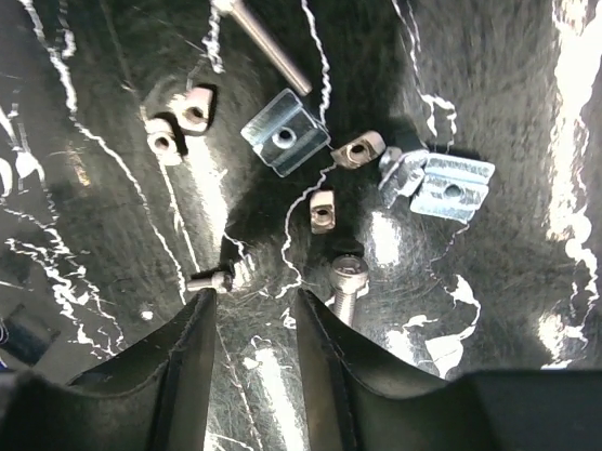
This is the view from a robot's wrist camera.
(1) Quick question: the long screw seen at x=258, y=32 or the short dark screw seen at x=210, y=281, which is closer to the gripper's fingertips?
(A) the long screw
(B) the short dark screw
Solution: B
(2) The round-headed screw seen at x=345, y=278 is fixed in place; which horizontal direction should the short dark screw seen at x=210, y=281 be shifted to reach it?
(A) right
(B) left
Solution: A
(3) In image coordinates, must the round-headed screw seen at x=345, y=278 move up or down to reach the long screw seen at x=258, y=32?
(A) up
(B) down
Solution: A
